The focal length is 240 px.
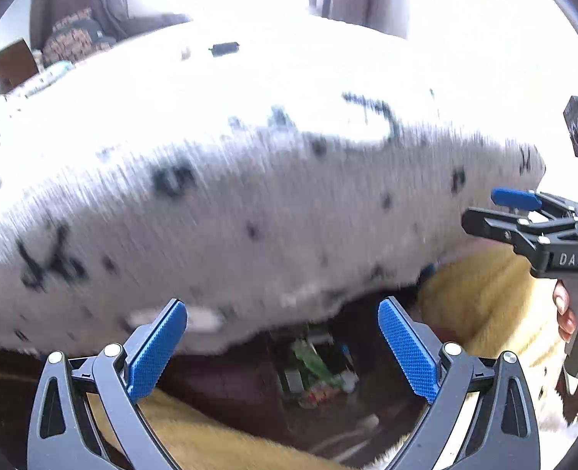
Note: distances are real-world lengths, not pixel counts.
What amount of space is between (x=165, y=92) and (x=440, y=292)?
0.540m

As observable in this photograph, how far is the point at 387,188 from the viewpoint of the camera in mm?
166

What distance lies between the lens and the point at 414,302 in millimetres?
506

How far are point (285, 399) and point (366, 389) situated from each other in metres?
0.176

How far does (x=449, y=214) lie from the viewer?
0.715 feet

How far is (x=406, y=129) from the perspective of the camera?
16.7 cm

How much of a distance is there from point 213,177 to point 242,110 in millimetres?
60

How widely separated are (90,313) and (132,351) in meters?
0.134

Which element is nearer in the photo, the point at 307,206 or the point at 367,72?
the point at 307,206

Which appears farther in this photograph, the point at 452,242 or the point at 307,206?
the point at 452,242

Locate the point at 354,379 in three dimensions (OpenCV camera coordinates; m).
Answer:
(0.144, 0.314, 0.434)

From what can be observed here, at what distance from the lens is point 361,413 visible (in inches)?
14.99

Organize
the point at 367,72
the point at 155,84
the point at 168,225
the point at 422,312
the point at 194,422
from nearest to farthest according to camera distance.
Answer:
the point at 168,225, the point at 155,84, the point at 367,72, the point at 194,422, the point at 422,312

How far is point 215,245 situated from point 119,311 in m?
0.107

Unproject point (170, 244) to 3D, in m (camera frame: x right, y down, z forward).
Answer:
(-0.075, 0.006, 0.136)

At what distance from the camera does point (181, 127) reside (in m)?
0.142

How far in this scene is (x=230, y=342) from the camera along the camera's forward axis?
26.1 cm

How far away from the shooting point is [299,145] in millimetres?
145

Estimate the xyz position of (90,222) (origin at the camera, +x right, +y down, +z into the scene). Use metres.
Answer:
(-0.129, -0.008, 0.114)

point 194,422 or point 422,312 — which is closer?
point 194,422

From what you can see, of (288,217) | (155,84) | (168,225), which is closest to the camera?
(168,225)

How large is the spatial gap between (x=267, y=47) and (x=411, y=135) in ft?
0.997

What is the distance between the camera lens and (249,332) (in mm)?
261
